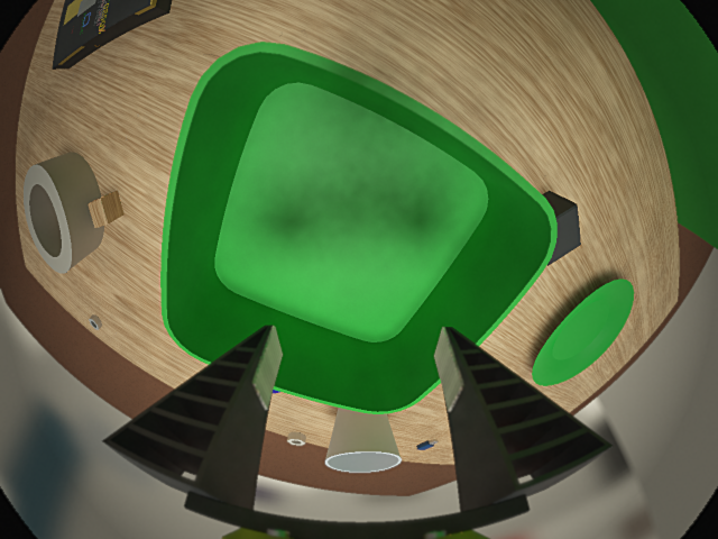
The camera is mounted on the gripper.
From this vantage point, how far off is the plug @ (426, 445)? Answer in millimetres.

372 mm

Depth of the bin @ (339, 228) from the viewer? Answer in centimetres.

18 cm

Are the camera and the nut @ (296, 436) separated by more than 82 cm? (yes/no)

no

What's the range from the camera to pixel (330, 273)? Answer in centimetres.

20 cm

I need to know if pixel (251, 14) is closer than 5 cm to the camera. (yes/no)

no

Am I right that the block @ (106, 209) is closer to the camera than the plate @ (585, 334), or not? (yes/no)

yes

